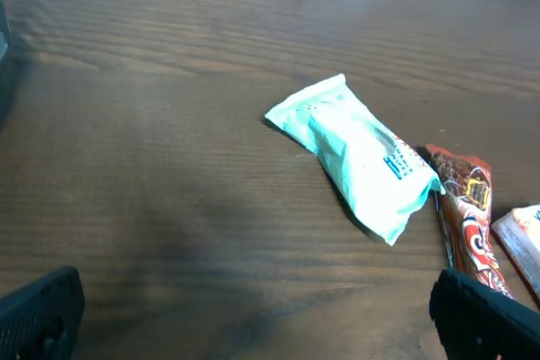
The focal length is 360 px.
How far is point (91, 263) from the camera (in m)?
0.193
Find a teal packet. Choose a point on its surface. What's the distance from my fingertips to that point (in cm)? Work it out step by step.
Where the fingertips would meet: pixel (250, 288), depth ~ 9.5 cm
Teal packet: pixel (383, 176), depth ~ 22.9 cm
Ahead = object depth - fingertip depth = 22.9 - 9.5 = 13.4 cm
Right of the fingertips ~ 8.3 cm
Down from the fingertips ~ -2.4 cm
Distance = sqrt(ahead**2 + right**2 + down**2) = sqrt(13.4**2 + 8.3**2 + (-2.4)**2) = 15.9 cm
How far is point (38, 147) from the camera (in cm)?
22.6
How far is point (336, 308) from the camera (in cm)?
20.6
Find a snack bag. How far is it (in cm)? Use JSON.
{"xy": [465, 171], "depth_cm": 25.4}
